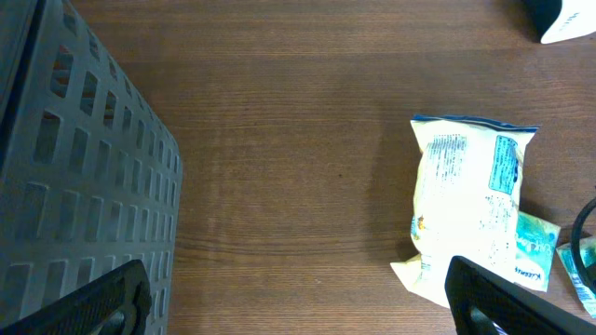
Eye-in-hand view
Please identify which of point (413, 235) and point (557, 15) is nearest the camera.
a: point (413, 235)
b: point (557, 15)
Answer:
a
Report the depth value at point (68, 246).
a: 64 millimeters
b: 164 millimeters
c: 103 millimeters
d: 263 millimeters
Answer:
b
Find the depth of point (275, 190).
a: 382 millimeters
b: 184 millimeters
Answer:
a
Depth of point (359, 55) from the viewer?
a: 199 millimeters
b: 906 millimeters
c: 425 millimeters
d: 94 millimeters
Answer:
c
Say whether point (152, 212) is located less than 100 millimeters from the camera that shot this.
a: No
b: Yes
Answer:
a
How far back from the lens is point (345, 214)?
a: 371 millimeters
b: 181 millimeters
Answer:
a
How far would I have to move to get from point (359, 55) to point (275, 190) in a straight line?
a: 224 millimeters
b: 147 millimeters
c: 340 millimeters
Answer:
a
